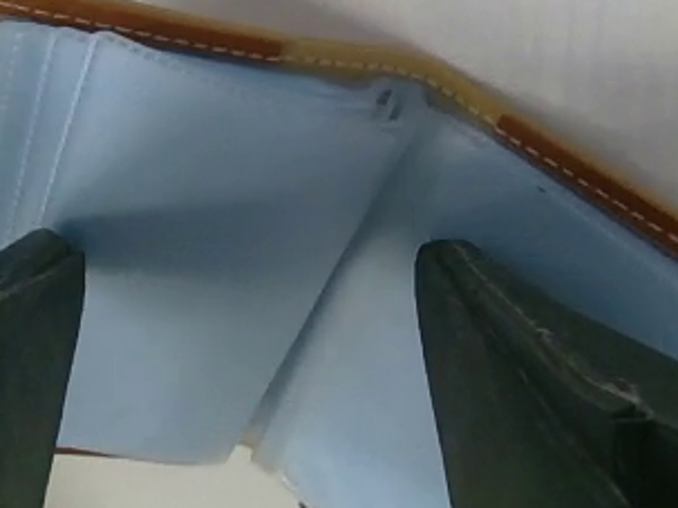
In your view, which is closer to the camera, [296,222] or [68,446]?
[296,222]

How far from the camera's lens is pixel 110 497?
246 millimetres

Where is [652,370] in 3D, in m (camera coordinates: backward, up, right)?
(-0.091, -0.011, 0.031)

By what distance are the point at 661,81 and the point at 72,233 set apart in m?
0.10

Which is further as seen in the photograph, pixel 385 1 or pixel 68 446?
pixel 68 446

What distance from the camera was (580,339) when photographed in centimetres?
9.9

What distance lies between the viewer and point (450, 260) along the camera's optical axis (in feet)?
0.43

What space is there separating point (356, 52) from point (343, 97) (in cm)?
1.5

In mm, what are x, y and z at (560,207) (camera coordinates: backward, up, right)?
(-140, 8, 34)

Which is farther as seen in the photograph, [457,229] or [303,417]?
[303,417]

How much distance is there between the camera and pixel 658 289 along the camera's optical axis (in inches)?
5.46

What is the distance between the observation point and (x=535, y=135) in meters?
0.14

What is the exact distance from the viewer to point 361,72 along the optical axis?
0.14 meters

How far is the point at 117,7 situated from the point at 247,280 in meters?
0.05

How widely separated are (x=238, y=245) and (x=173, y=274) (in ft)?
0.04

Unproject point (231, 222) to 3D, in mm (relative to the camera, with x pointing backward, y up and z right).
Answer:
(-147, 5, -18)

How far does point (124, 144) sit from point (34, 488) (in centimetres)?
5.2

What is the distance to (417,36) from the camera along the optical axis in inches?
5.89

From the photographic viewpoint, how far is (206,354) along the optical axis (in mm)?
165

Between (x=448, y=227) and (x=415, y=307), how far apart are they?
0.02m

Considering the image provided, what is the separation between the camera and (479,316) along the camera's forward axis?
114mm
